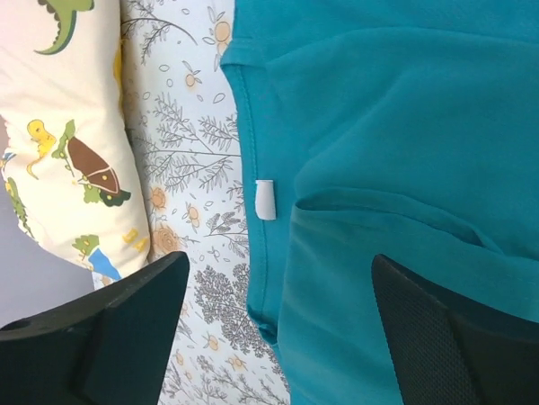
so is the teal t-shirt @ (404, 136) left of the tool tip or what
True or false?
false
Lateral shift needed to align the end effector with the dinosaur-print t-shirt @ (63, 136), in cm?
From here, 16.6 cm to the left.
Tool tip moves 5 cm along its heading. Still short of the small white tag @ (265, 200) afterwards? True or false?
true
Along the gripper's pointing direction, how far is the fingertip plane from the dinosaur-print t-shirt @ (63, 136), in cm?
13.7 cm from the fingertips.
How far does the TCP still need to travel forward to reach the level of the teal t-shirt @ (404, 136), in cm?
5.1 cm forward.
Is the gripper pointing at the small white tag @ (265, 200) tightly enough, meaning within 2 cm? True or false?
false
